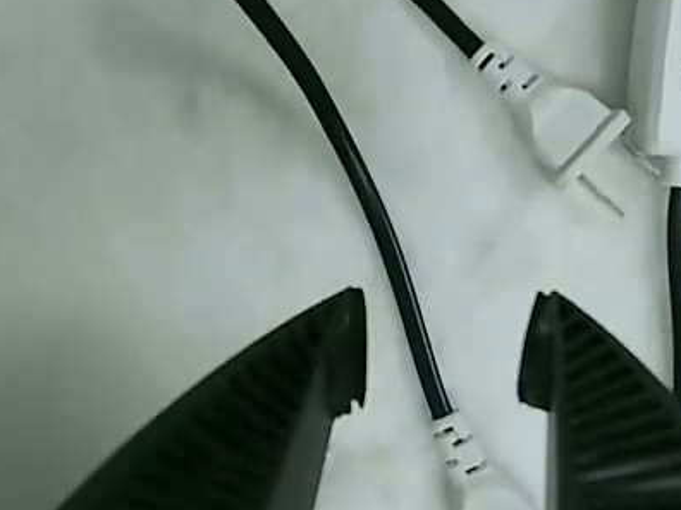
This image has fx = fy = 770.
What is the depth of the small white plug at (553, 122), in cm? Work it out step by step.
True size: about 2.0 cm
Endpoints: (537, 157), (571, 86)
Apparent size = sqrt((571 - 537)^2 + (157 - 86)^2) = 79 px
Depth = focal length * true size / apparent size = 770 * 2.0 / 79 = 19.5 cm
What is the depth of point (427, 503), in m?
0.209
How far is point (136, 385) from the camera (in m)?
0.203
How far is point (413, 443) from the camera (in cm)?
20.8
